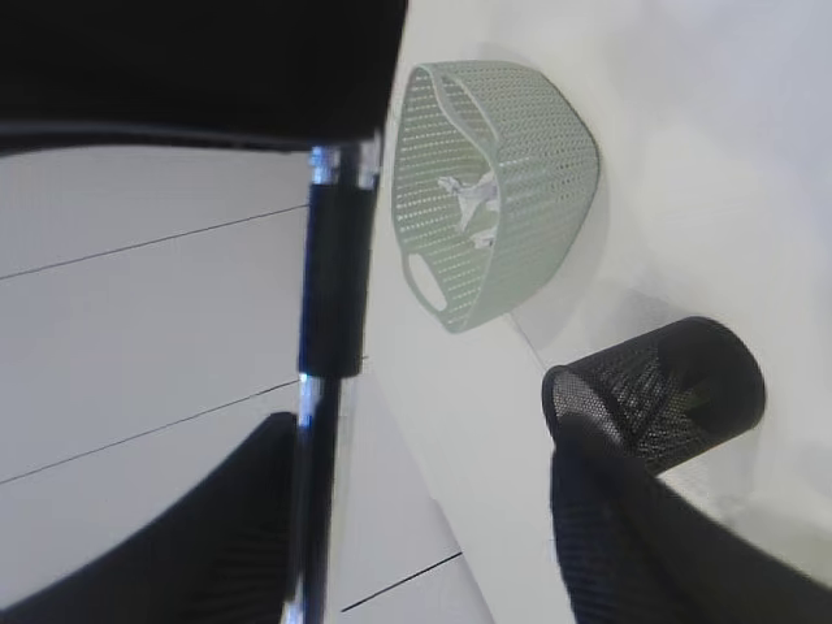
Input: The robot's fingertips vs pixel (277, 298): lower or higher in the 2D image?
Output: The robot's fingertips are lower in the 2D image.
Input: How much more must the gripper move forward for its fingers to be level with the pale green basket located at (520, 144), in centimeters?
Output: The approach-axis offset between the TCP and the pale green basket located at (520, 144) is 32.0 centimeters.
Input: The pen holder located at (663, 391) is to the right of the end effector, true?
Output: yep
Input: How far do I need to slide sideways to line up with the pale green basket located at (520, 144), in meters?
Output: For the fingers to line up with the pale green basket located at (520, 144), the hand should shift 0.063 meters to the right.
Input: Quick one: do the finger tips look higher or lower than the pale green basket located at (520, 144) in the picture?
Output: The finger tips are lower in the picture.
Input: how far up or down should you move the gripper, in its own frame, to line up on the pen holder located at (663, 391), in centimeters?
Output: The gripper's vertical error to the pen holder located at (663, 391), expressed in its own frame, is 11.0 centimeters down.
